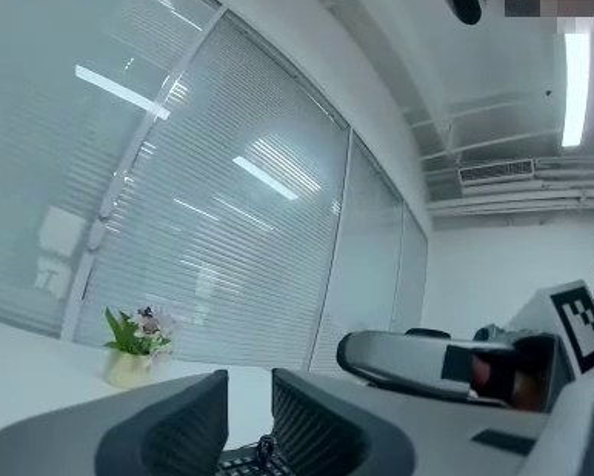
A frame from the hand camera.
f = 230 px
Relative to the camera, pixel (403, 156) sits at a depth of 2.493 m.
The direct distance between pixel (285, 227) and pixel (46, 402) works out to 0.997 m.
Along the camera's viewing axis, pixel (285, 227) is 1.071 m out.
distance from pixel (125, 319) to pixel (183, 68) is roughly 0.915 m
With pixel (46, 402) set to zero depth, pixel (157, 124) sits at 0.485 m.
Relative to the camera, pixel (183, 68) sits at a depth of 0.734 m.
